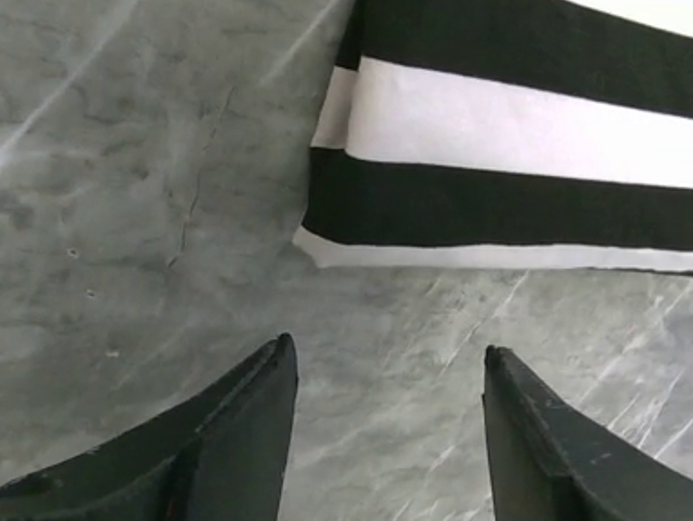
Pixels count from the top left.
Depth to the spot at pixel (517, 120), please.
Answer: Estimated at 153 millimetres.
Work out how far the spot at pixel (497, 6) is from the camera's viewpoint.
Answer: The depth is 139 millimetres.
How far into the scene is the spot at pixel (102, 360), counting from the camera?
Answer: Estimated at 165 millimetres.
How far away from the viewer does the spot at pixel (71, 195) sit?
Answer: The spot at pixel (71, 195) sits about 146 millimetres away.
How far from the camera would you say the spot at pixel (91, 117) is?
Answer: Depth: 141 millimetres.
Work out how far the spot at pixel (517, 120) is from the spot at pixel (102, 360).
Answer: I'd say 107 millimetres.
